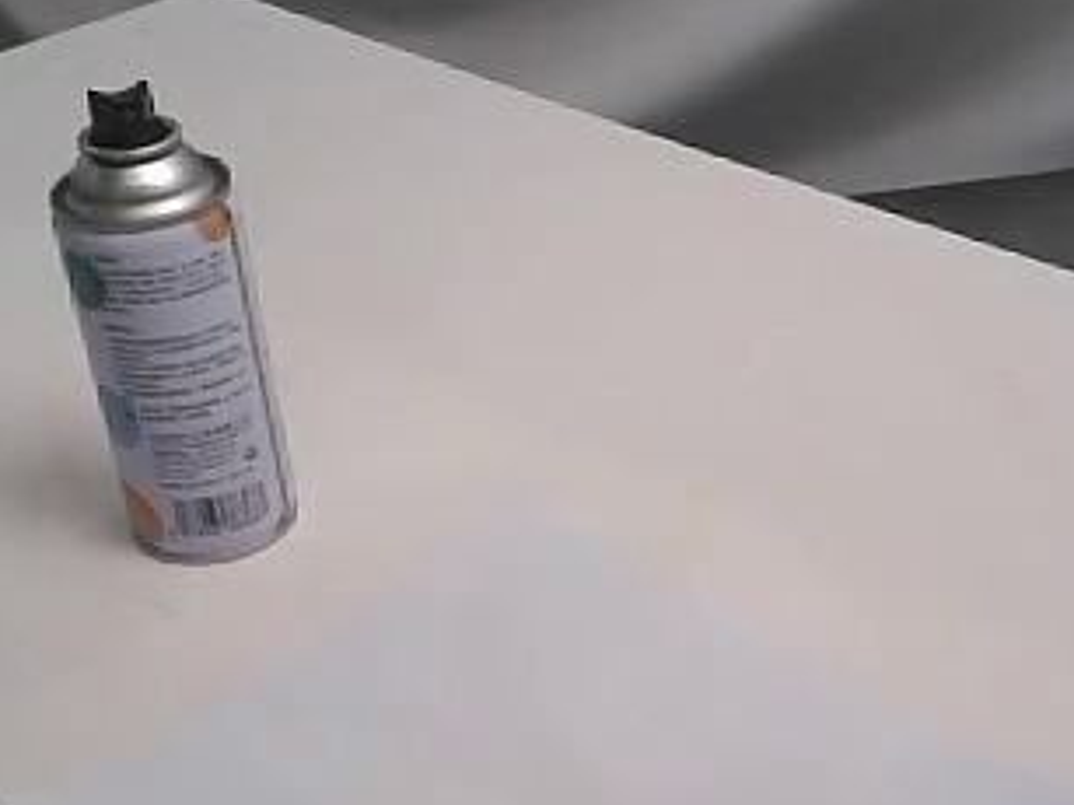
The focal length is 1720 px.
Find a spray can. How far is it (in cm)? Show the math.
Location: (138, 211)
Edges: (120, 93), (216, 559)
Size in pixels = sqrt((216 - 120)^2 + (559 - 93)^2) = 476 px
True size ≈ 15.8 cm
Distance = focal length * true size / size in pixels = 1720 * 15.8 / 476 = 57.1 cm
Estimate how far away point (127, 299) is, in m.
0.54
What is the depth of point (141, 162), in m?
0.54
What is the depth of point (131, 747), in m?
0.54
